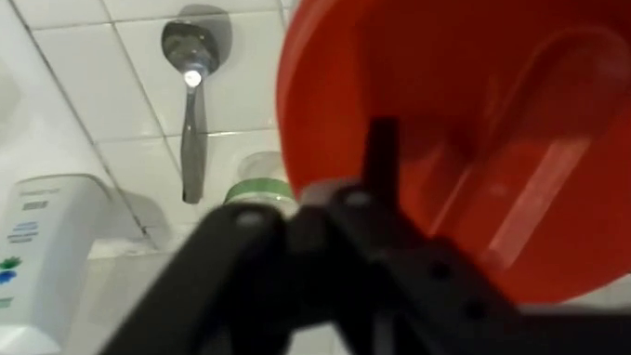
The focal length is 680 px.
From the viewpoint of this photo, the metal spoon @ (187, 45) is 44.4 centimeters away.
